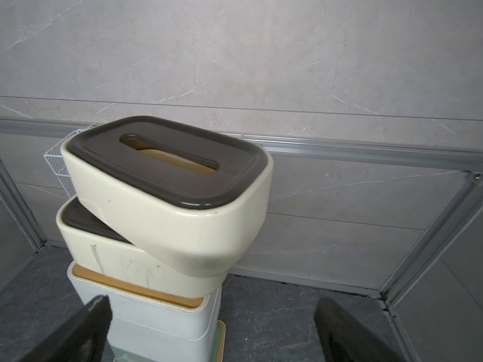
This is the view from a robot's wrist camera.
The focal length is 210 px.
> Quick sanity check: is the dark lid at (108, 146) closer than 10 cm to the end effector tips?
no
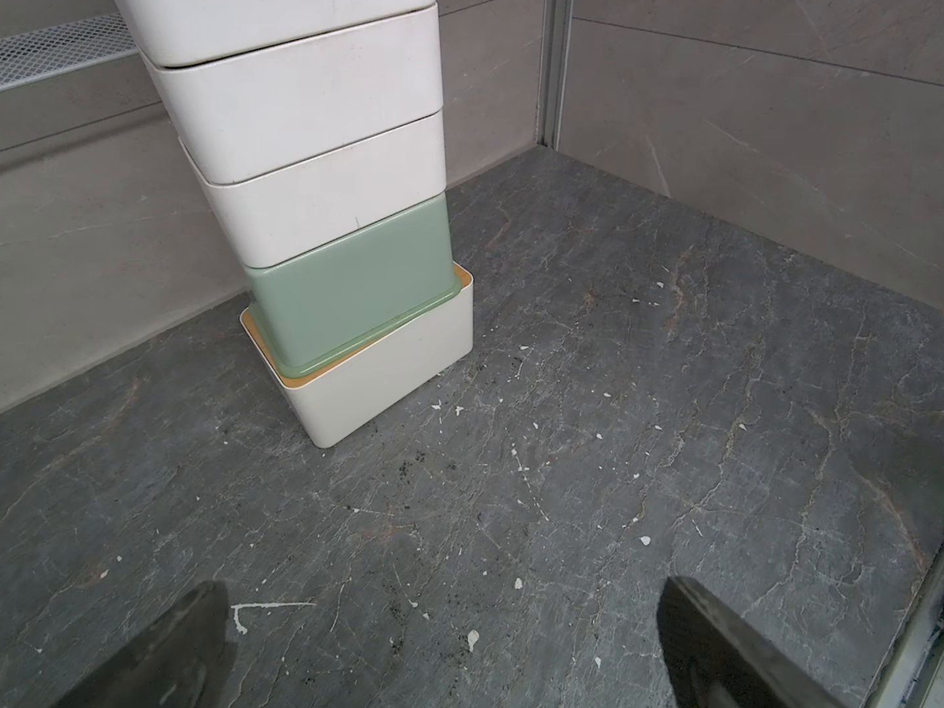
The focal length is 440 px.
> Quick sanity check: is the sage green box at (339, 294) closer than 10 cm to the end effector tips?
no
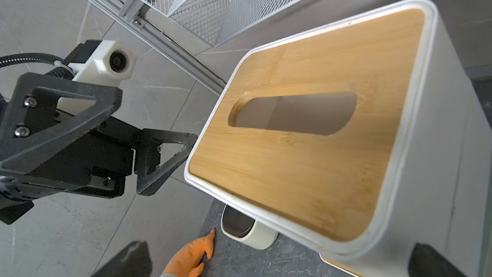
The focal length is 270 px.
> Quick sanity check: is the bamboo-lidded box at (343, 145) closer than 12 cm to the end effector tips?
yes
